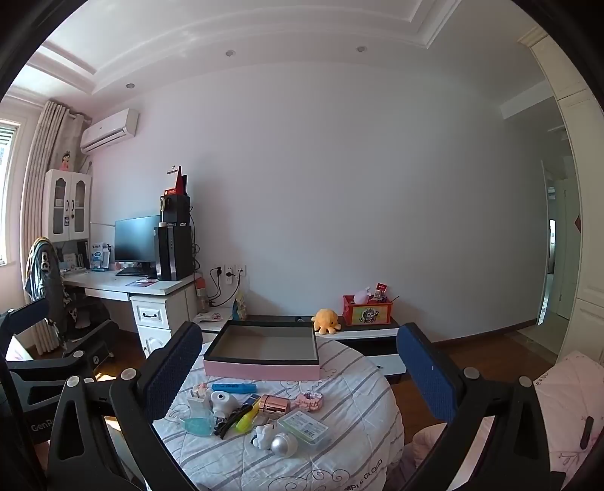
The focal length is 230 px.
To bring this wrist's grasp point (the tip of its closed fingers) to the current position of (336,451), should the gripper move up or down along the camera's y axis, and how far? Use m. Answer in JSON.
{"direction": "down", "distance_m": 0.281}

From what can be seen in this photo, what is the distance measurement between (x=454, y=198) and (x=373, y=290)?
1.112m

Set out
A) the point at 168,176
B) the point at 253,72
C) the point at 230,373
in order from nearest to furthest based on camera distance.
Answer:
1. the point at 230,373
2. the point at 168,176
3. the point at 253,72

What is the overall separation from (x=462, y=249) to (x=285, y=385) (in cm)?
195.6

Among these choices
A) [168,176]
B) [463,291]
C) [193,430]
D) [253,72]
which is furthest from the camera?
[463,291]

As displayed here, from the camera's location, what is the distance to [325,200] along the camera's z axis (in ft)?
5.509

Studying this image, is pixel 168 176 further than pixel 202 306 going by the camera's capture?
No

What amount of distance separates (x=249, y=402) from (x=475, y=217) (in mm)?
2248

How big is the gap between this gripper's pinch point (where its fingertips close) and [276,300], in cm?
166.0

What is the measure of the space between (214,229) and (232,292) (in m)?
0.500

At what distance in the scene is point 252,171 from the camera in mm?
1665

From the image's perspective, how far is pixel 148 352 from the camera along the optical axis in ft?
4.145

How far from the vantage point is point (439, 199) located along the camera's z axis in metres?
1.656

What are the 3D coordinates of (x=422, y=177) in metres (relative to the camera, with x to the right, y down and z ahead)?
(1.029, -0.673, 1.643)

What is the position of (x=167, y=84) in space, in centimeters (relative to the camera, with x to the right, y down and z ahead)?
(-131.2, -176.2, 156.8)

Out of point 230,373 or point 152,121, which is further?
point 152,121

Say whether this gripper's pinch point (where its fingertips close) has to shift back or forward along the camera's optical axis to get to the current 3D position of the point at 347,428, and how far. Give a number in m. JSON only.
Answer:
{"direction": "forward", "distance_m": 0.206}

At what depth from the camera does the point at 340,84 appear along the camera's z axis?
61.75 inches

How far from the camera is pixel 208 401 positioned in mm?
367

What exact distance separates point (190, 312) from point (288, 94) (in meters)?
1.885

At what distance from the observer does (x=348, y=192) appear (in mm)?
1670

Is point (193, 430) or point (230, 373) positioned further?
point (230, 373)

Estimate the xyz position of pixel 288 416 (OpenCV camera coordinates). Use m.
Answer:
(-0.015, 0.280, 0.347)

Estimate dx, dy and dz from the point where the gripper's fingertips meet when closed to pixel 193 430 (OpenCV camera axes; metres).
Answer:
(-0.191, 0.277, 0.180)

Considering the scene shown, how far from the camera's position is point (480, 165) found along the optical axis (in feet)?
5.252

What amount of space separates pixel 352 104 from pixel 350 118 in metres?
0.154

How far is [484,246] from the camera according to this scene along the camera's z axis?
1681 millimetres
